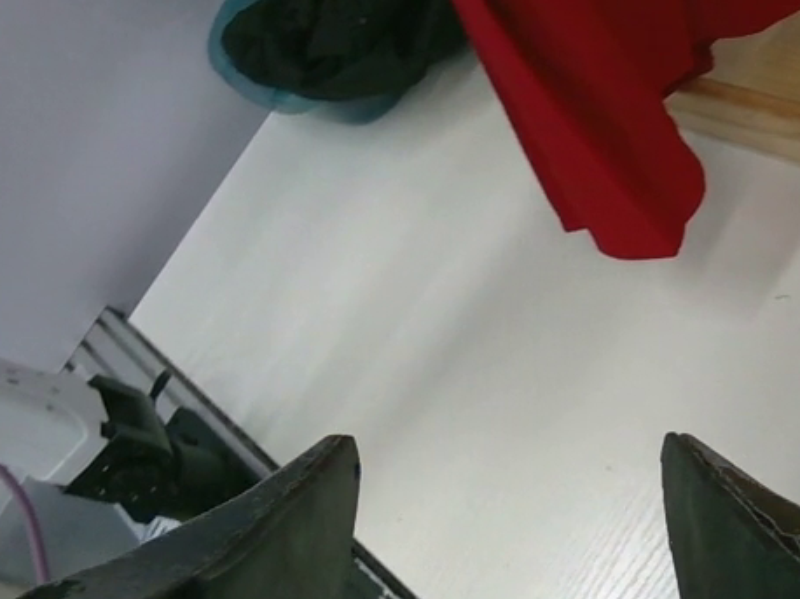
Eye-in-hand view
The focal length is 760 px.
Is the red garment at (x=593, y=14) on the gripper's line, within 0.03 m? Return a boolean.
false
What is the remaining forward travel for the fingers to reach the red garment at (x=593, y=14)?
0.27 m
